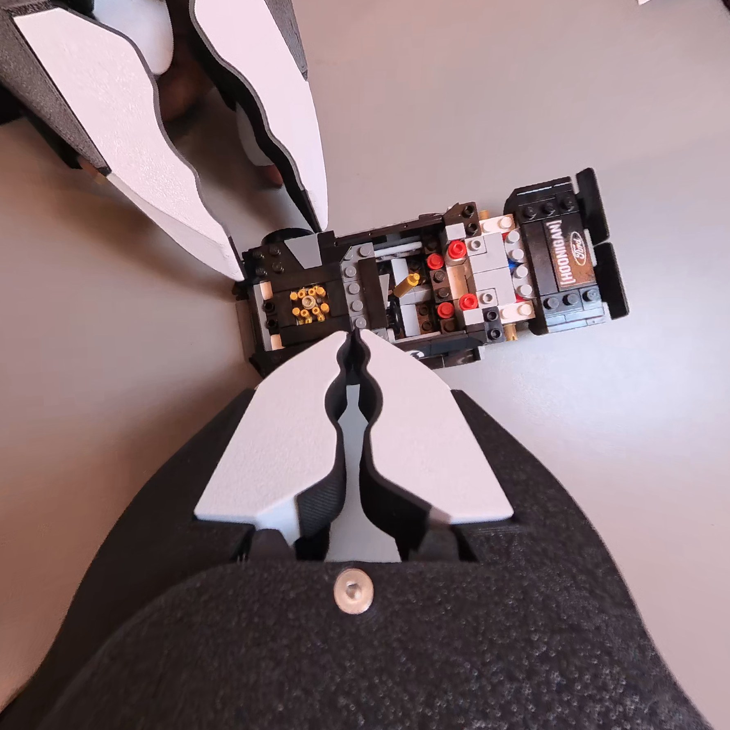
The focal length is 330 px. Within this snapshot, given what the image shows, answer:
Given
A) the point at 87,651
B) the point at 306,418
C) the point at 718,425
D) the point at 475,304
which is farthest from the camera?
the point at 718,425

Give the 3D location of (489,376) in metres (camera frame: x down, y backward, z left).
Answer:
(0.006, -0.171, -0.063)

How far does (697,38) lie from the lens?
0.174m

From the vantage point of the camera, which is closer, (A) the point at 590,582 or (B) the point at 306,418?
(A) the point at 590,582

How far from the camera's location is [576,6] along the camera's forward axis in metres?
0.177

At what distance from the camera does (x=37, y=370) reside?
177 millimetres

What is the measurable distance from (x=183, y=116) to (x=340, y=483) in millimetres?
220

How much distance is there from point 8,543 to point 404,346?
0.236 m

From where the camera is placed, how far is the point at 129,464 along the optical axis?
0.173 m

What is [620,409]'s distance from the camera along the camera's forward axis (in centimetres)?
16.8

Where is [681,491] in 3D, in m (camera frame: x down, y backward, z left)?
(0.061, -0.165, -0.152)

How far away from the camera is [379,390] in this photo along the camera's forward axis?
0.314ft

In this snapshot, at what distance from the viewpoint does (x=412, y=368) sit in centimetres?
10.5

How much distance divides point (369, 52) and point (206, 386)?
204 millimetres

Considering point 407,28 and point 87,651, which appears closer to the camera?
point 87,651

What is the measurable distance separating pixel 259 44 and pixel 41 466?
0.227 m

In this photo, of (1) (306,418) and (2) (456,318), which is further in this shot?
(2) (456,318)

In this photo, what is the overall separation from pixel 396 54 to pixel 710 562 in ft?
0.990

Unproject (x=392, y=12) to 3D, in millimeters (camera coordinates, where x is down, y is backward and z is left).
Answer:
(-194, -180, -15)

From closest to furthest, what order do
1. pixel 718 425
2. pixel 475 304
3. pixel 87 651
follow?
1. pixel 87 651
2. pixel 475 304
3. pixel 718 425

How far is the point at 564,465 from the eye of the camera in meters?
0.168

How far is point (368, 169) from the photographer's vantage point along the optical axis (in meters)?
0.177

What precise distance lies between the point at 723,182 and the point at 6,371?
391 mm
